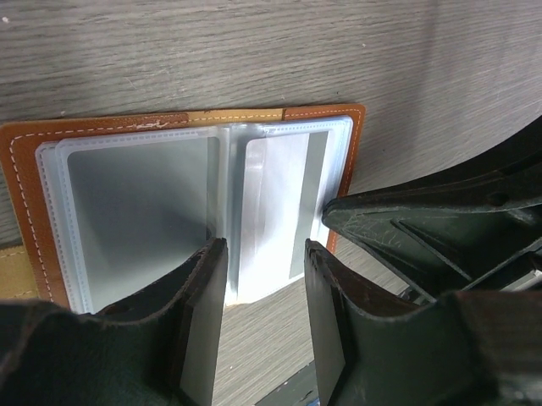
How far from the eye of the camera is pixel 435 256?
0.176m

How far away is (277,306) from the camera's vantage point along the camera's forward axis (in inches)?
8.28

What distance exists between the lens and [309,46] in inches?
5.79

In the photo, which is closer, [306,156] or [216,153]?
[216,153]

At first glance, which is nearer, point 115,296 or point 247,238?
point 115,296

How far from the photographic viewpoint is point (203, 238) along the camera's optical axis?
0.149 meters

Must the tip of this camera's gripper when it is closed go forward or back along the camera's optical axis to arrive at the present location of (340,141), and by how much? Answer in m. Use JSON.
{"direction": "forward", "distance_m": 0.021}

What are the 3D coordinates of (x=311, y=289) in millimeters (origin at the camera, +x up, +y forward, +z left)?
(-31, 120, -14)

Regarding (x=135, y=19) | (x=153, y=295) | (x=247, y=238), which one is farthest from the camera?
(x=247, y=238)

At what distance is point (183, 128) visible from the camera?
126 millimetres

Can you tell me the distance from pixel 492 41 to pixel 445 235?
17.4 centimetres

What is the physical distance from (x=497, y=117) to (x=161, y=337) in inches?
13.84

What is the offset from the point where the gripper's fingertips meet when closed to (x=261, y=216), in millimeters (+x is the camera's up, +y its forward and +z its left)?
(13, 8, 2)

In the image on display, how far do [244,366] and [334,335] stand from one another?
157mm

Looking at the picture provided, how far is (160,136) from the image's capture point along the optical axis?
0.397 feet

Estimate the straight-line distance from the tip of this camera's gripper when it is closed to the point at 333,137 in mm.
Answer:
64

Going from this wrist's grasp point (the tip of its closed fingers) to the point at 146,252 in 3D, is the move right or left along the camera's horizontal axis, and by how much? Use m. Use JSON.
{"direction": "left", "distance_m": 0.048}

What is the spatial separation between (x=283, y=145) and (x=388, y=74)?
0.087 m

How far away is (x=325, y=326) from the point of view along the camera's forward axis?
0.094 meters

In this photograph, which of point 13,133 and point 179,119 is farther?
point 179,119

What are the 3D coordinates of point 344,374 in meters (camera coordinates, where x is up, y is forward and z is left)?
(-0.037, 0.073, -0.016)

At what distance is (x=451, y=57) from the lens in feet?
0.719

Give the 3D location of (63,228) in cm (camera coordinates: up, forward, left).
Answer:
(-0.8, 11.2, 7.1)

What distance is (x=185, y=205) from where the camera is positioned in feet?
0.451

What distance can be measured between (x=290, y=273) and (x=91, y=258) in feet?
0.340

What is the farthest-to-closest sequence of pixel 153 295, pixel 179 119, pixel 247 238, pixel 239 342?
1. pixel 239 342
2. pixel 247 238
3. pixel 179 119
4. pixel 153 295
